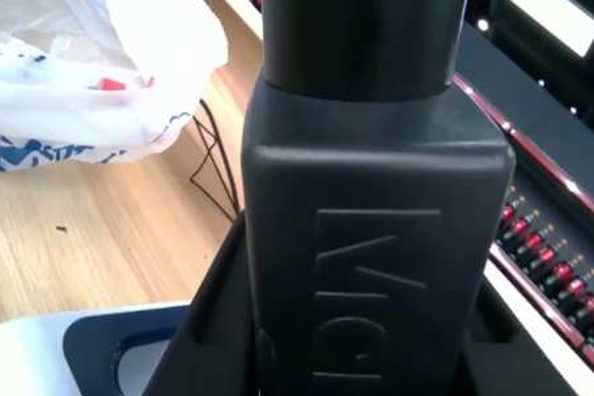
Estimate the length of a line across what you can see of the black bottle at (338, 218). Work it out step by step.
Physical size ≈ 3.5 cm
Endpoints: (246, 218), (499, 218)
Size in pixels = 499 - 246 = 253 px
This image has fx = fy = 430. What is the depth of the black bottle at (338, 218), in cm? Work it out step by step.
Distance from the camera = focal length × physical size / size in pixels = 430 × 3.5 / 253 = 5.9 cm
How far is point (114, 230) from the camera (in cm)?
26.7
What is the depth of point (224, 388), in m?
0.070
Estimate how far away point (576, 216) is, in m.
1.791
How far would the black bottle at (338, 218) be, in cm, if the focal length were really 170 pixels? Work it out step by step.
Distance from the camera = focal length × physical size / size in pixels = 170 × 3.5 / 253 = 2.4 cm
